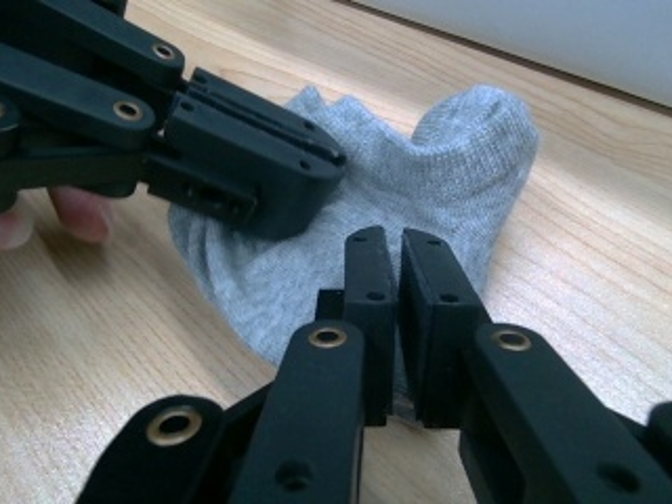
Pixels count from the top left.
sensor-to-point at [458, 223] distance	10 cm
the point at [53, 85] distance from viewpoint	8 cm
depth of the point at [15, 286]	14 cm
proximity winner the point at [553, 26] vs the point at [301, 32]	the point at [553, 26]
